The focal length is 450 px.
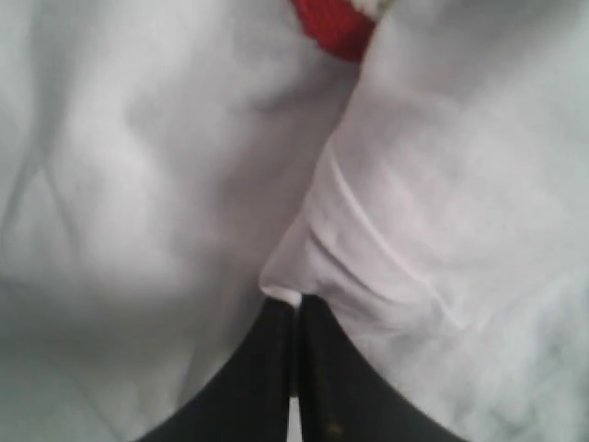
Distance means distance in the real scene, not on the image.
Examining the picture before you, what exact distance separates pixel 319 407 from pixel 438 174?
0.055 metres

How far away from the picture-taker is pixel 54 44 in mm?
121

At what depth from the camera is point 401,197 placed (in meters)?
0.100

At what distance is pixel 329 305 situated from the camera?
0.112 metres

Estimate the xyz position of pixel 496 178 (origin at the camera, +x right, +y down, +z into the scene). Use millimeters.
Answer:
(45, -6, 101)

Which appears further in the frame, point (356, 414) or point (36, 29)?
point (36, 29)

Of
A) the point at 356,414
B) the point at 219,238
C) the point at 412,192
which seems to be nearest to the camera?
the point at 356,414

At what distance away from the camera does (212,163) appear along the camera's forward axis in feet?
0.423

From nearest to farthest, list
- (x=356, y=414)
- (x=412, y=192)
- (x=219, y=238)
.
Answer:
(x=356, y=414)
(x=412, y=192)
(x=219, y=238)

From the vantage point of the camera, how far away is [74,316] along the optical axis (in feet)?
0.449

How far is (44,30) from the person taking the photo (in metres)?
0.121

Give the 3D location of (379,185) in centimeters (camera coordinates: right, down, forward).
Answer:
(1.9, -0.4, 10.0)

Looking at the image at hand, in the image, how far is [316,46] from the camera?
122mm

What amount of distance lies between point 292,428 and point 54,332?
0.078 metres

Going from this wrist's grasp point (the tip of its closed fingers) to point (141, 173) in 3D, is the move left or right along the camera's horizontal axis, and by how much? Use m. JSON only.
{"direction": "left", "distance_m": 0.043}

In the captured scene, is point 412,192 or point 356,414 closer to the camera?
point 356,414

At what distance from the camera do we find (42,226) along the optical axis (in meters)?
0.131

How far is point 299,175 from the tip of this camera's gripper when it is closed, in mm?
41

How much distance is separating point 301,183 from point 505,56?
5.9cm

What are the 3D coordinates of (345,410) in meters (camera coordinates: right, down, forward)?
(0.008, 0.031, 0.069)

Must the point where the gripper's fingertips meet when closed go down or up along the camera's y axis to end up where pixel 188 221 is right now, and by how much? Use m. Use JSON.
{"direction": "up", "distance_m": 0.027}

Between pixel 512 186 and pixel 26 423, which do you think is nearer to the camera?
pixel 512 186

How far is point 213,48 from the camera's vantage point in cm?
12.3

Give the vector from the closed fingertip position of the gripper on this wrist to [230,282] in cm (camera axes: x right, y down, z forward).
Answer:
(-1.8, -0.8, 1.5)

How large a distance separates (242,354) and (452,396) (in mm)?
79

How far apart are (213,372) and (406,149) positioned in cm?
9.0

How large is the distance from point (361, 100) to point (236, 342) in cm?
8.0
